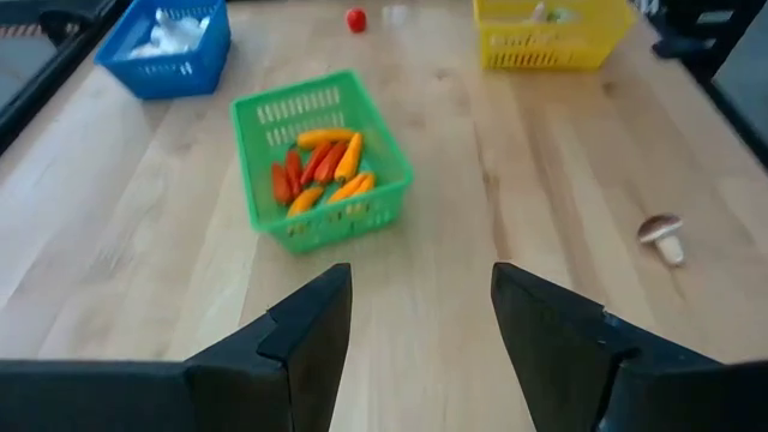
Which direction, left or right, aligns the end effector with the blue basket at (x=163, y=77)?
Left

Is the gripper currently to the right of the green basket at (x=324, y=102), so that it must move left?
Yes

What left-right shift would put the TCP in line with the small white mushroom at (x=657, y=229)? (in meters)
Right by 0.18m

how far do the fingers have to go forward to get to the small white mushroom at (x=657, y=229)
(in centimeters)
Roughly 16cm

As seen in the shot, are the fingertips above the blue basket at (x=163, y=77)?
No

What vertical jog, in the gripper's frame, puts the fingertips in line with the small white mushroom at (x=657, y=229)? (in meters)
Down by 0.04m

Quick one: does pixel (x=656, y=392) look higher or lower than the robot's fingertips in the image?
Lower

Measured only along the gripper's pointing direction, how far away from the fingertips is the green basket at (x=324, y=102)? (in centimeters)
Roughly 28cm

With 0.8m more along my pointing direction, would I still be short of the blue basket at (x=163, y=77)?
No

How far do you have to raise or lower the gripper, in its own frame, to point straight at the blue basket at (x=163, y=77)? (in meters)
Up by 0.06m

